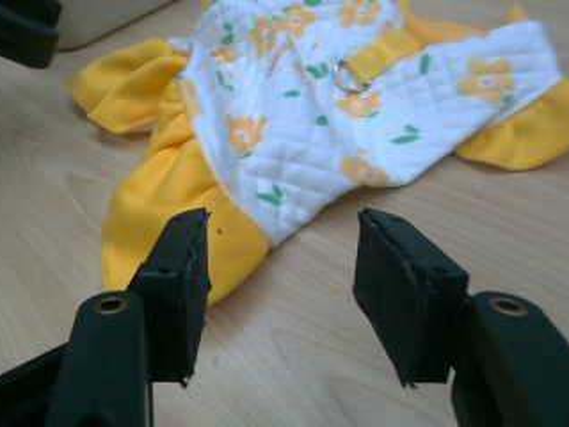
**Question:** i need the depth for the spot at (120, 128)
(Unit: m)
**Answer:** 0.232 m

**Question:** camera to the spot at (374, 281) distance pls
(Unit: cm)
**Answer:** 9.1 cm

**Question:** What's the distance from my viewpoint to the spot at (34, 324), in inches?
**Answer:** 6.4 in

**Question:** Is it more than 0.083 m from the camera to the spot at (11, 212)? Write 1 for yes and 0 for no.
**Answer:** 1

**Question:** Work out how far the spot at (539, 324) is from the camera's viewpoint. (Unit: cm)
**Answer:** 6.5 cm

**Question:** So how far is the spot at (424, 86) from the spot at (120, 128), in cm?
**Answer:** 18.4 cm

